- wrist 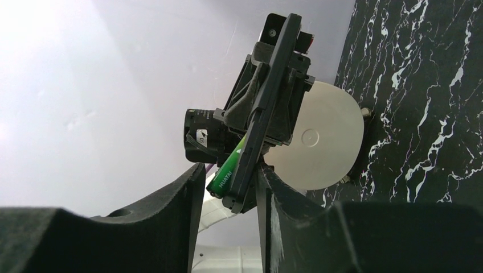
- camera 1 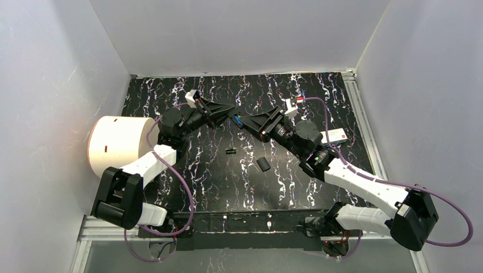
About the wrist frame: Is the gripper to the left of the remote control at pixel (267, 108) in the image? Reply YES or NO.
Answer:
YES
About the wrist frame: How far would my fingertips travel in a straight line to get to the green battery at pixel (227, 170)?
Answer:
0.5in
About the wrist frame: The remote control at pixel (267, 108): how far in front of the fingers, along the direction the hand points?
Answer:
1.0in
